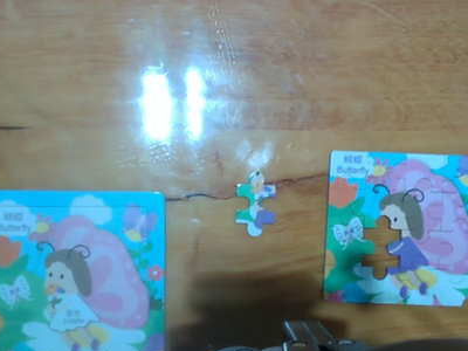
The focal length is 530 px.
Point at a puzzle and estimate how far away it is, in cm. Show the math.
Pixel: (418, 188)
Opposite edges: (398, 303), (406, 154)
Span in the image = √((406 - 398)² + (303 - 154)²) = 149 px
Actual span ≈ 12.0 cm
Distance = focal length · actual span / span in the image = 530 · 12.0 / 149 = 42.7 cm
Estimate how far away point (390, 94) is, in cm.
42.0
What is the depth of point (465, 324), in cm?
43.3
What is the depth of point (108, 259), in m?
0.417
